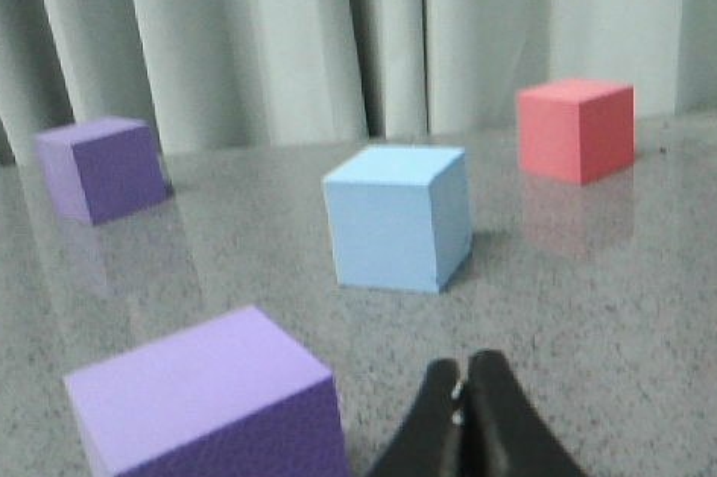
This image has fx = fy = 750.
Q1. Which way, right or left in the camera's view, would the purple cube @ x=210, y=426 move if kicked on the side turned toward the red cube @ x=574, y=119?
A1. left

Q2. Moving your eyes downward from the top of the picture, which do you hit first: the red cube @ x=574, y=119 or the purple cube @ x=210, y=426?
A2. the red cube

Q3. Using pixel coordinates with the origin at the top-left corner, does the purple cube @ x=210, y=426 have a smaller x value than the red cube @ x=574, y=119?
A3. yes

